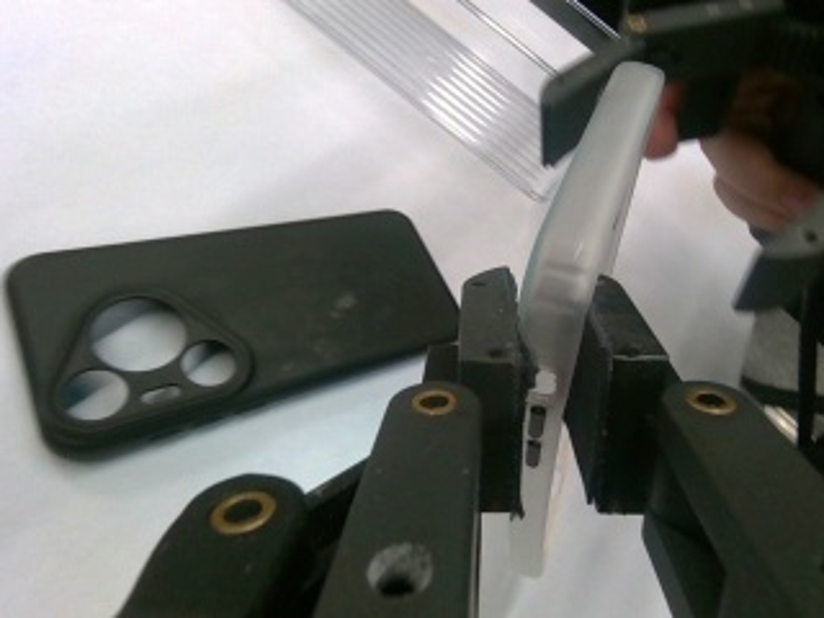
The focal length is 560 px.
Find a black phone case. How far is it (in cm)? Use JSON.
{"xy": [227, 315], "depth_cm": 21.3}
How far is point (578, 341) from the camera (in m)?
0.09
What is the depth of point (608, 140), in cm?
10.6
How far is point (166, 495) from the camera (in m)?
0.18
